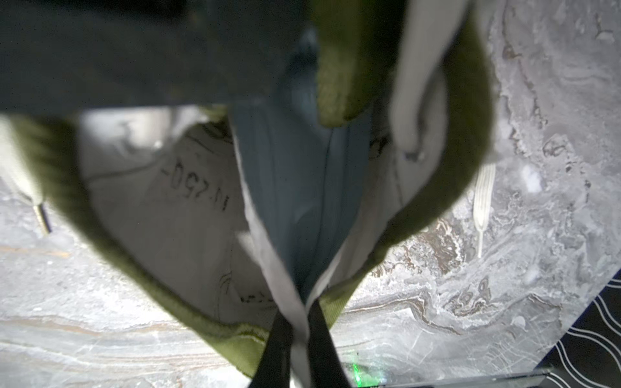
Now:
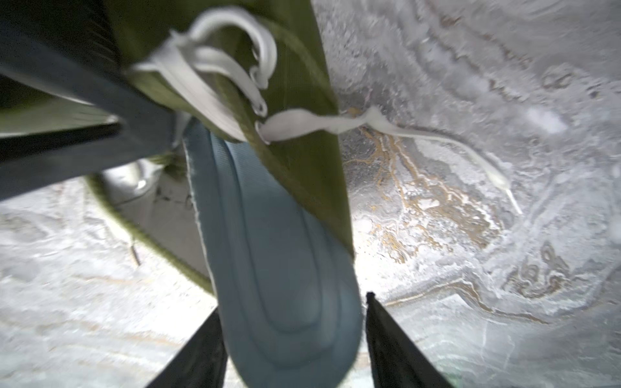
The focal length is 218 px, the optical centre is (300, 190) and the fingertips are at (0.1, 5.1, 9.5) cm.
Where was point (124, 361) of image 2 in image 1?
[4, 349]
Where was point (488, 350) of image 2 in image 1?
[413, 351]
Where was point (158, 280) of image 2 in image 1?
[79, 255]
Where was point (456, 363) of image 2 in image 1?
[387, 360]
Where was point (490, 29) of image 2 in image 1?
[535, 78]
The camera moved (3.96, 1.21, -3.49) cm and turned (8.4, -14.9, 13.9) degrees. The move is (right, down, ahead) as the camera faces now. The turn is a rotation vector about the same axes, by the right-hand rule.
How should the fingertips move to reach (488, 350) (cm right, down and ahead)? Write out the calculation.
In image 1: (413, 351)
Lens distortion: small
Without the rotation = (413, 351) rotated by (-8.4, 14.9, -13.9) degrees = (584, 403)
Parallax in x = 584 - 488 = 96 px
Pixels from centre = 584 - 300 = 284 px
Depth = (focal length * move right - pixels from centre * move ahead) / parallax = (218 * 3.96 - 284 * (-3.49)) / 96 = (863.28 - (-991.16)) / 96 = 1854.44 / 96 = 19.3 cm
Right of the camera: about 16.7 cm
Down from the camera: about 13.3 cm
From the fingertips = (right, down, depth) - fingertips = (16.7, 13.3, 19.3) - (0.1, 5.1, 9.5) = (16.6, 8.2, 9.8) cm
Between the fingers? no
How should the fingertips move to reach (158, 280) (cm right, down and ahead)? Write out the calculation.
In image 1: (79, 255)
Lens distortion: small, but non-square pixels can throw off triangulation
Estimated depth: about 18.3 cm
Right of the camera: about -12.0 cm
Down from the camera: about 7.1 cm
From the fingertips = (right, down, depth) - fingertips = (-12.0, 7.1, 18.3) - (0.1, 5.1, 9.5) = (-12.1, 2.0, 8.8) cm
Between the fingers? no
